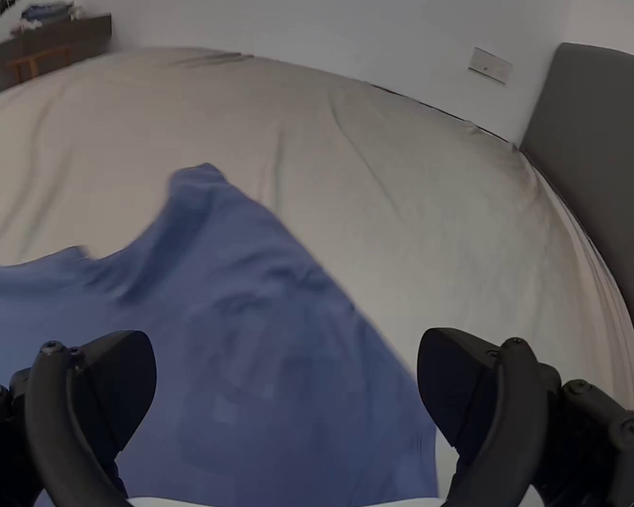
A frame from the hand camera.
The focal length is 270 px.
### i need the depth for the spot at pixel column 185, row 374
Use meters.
Approx. 0.160 meters.

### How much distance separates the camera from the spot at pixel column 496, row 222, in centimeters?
Approx. 39.0 centimeters.

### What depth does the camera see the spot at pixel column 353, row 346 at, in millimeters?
Approx. 204 millimeters.

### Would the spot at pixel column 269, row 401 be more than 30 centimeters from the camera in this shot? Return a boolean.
False

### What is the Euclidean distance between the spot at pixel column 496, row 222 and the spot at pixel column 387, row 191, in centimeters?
Approx. 20.5 centimeters.

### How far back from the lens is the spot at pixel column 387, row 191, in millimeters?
Approx. 369 millimeters.

